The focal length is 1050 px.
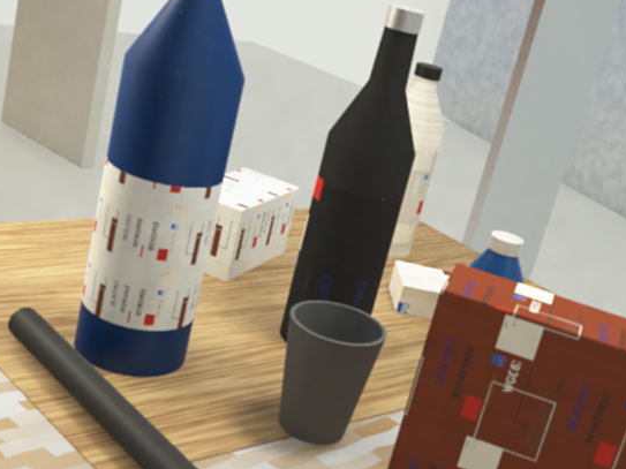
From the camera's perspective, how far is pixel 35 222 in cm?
104.9

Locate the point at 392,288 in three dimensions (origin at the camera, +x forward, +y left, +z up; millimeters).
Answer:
(1088, -82, -56)

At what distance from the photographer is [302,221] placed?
1249 millimetres

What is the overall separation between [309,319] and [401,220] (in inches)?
16.43

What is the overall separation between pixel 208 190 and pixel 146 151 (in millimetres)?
55

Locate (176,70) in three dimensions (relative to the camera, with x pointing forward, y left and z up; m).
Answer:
(0.728, 0.093, 0.112)

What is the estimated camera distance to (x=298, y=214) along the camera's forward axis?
4.167 ft

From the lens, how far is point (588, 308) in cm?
61.7

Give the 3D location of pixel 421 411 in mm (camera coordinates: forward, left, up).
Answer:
(612, -63, -104)

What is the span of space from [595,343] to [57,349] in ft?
1.284

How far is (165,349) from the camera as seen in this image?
2.644 feet

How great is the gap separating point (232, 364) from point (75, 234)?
0.272 m

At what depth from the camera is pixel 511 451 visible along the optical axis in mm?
601

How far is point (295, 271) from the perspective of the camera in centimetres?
91.5

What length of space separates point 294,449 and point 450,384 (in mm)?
194

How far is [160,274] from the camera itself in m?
0.777

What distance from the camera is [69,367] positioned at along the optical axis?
0.748m
